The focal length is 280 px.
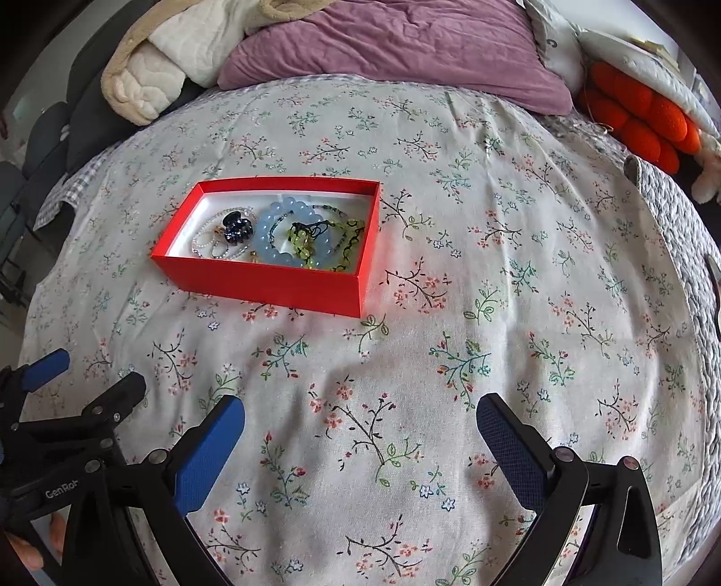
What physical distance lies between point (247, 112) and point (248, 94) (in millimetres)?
99

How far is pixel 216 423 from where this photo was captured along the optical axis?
0.080 meters

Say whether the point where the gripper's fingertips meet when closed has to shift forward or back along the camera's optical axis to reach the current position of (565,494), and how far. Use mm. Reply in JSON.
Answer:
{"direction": "back", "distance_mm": 84}

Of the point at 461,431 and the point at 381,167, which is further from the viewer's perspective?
the point at 381,167

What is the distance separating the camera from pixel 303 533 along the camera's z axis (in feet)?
0.435

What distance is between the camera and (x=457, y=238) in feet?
0.783

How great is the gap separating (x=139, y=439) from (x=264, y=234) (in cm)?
20.2

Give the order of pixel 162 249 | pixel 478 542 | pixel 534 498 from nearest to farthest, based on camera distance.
pixel 534 498 → pixel 478 542 → pixel 162 249

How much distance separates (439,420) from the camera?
0.168 meters

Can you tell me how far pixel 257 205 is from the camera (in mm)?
219

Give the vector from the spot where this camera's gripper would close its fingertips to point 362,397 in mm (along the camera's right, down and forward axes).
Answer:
(0, 16, 48)

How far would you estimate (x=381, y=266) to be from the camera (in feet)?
0.755

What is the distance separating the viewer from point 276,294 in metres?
0.199

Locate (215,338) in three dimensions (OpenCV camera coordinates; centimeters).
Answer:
(-11.7, 1.7, 20.0)

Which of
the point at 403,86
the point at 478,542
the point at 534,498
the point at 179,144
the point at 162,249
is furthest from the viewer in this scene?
the point at 403,86

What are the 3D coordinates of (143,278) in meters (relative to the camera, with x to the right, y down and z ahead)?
(-0.230, -0.041, 0.225)

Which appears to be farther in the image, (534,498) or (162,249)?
(162,249)

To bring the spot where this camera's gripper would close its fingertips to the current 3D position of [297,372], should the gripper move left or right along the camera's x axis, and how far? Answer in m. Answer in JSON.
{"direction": "left", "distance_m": 0.046}

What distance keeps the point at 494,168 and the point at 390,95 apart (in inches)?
7.73

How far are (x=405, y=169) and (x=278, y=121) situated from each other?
0.201 m

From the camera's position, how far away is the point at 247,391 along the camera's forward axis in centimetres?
18.2

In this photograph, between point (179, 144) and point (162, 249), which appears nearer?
point (162, 249)

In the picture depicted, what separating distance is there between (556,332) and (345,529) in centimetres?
21.8

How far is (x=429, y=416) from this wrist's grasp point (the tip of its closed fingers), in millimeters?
65

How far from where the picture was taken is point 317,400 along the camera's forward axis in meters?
0.177

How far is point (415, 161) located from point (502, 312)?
0.664 ft

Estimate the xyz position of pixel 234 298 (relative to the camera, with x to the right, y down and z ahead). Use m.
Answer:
(-0.109, -0.017, 0.220)
